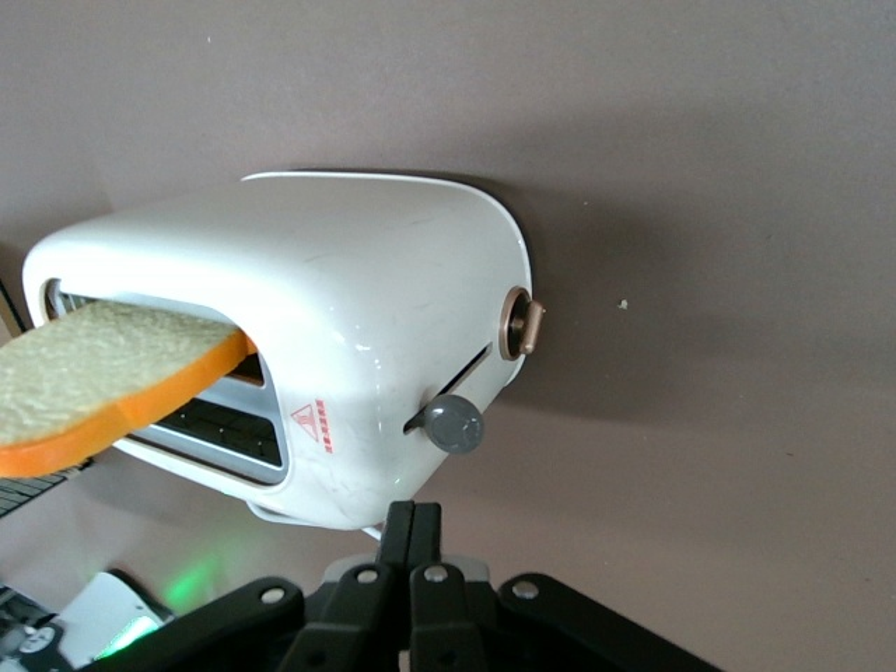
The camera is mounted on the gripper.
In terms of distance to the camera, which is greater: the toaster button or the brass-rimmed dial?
brass-rimmed dial
